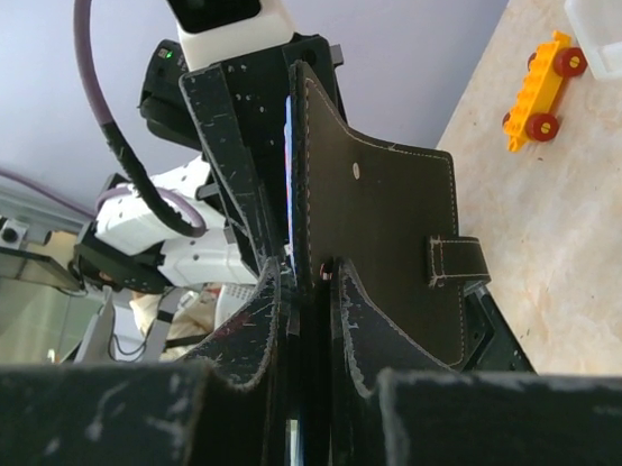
<question>How distant is the small yellow toy at column 558, row 62 from the gripper fingertips? A rough figure will do. Write numbers in words.</question>
<answer>Forty centimetres.</answer>
